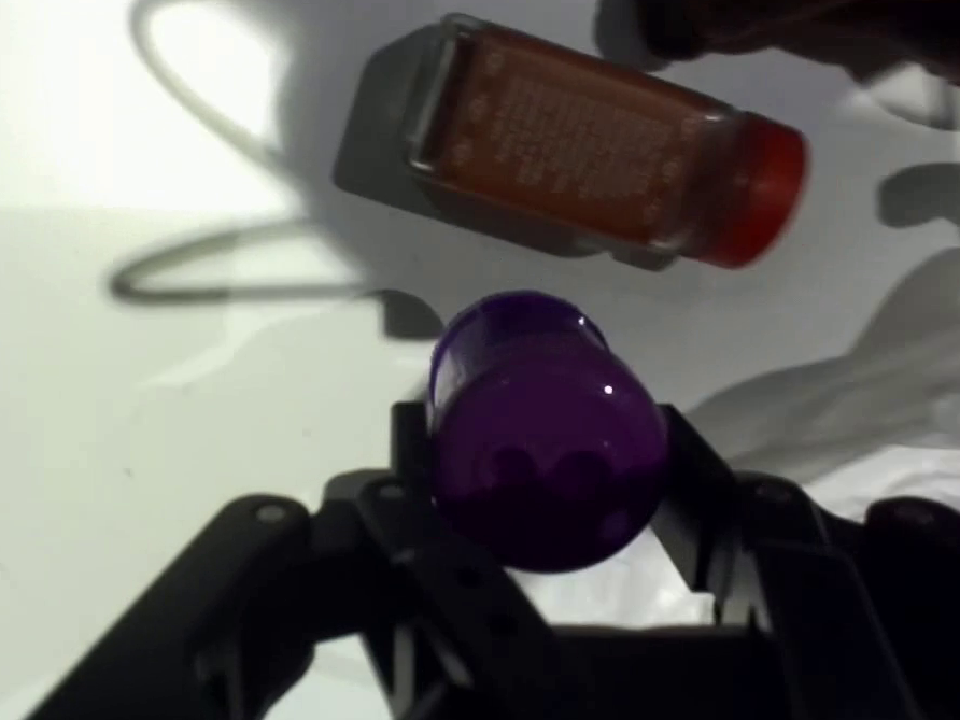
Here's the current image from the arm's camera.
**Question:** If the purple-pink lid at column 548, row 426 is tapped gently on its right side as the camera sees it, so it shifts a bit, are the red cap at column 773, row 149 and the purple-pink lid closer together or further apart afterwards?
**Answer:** Further apart.

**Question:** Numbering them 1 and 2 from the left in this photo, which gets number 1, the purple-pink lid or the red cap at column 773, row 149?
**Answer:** The purple-pink lid.

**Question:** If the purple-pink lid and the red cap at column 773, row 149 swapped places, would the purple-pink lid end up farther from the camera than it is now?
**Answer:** Yes.

